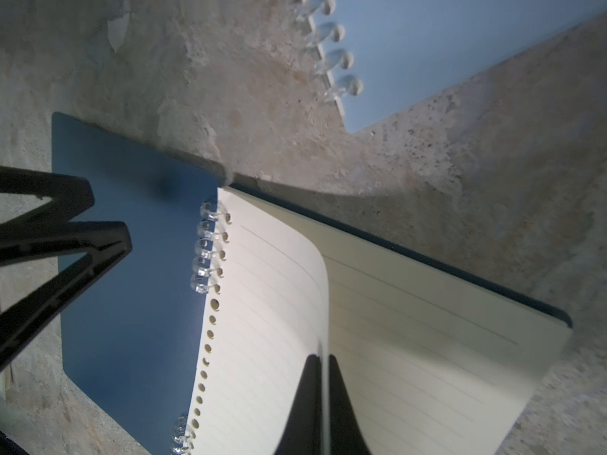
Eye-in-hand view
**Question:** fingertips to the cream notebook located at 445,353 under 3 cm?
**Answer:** no

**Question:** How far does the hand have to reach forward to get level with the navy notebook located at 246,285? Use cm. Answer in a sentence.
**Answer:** To be level with the navy notebook located at 246,285, the gripper must still advance 4.5 cm.

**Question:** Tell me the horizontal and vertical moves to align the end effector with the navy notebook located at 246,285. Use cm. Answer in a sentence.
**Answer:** To face the navy notebook located at 246,285 head-on, the hand should translate 3.7 cm left and 0.1 cm up.

